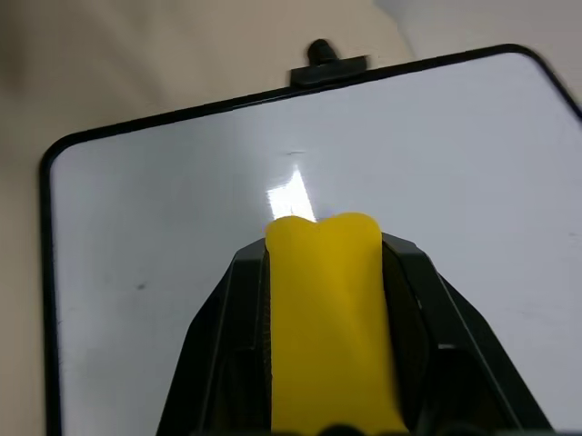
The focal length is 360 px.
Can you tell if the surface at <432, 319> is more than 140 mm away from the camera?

no

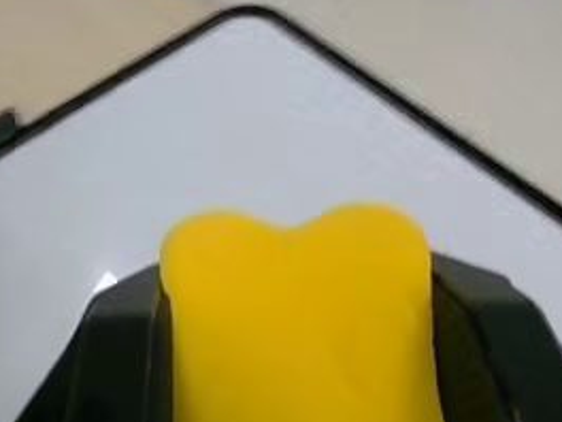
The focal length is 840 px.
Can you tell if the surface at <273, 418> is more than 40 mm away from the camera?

yes

